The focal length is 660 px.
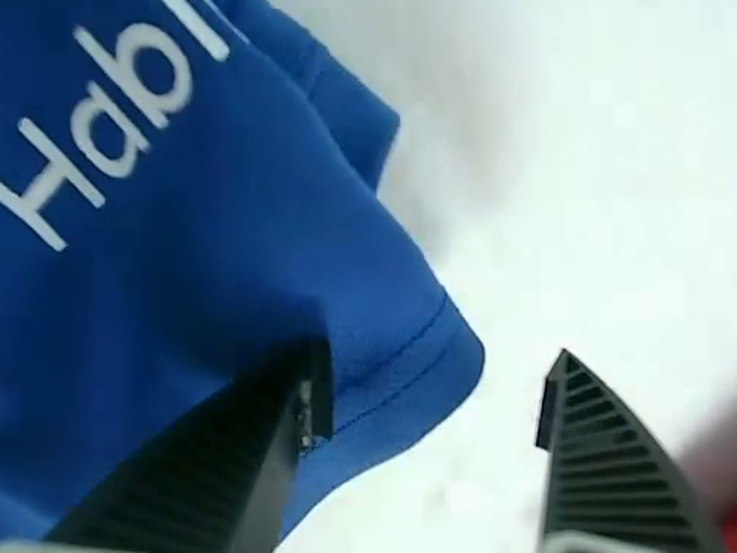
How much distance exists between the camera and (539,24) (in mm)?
132

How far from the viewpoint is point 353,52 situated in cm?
13.3

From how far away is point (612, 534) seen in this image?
0.270 feet

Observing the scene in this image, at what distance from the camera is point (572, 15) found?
0.433 feet

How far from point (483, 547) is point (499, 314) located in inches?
2.70

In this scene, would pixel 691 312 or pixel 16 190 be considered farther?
pixel 691 312

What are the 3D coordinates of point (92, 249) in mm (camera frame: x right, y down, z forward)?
(-53, -5, 128)

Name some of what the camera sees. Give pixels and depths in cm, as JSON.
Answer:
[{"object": "blue shirt", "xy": [104, 253], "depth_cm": 12.9}]

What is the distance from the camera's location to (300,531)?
176 millimetres

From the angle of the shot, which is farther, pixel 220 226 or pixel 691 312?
pixel 691 312

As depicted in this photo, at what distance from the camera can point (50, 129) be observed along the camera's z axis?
120 mm

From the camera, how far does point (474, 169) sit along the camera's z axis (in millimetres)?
143

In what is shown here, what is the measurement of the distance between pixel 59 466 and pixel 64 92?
0.252ft

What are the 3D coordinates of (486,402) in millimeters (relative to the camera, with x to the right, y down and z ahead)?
(29, 31, 164)

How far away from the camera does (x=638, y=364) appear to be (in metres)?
0.161

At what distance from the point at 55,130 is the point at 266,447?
6.9 cm

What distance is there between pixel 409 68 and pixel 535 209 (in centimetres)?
4.1

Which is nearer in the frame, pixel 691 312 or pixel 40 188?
pixel 40 188
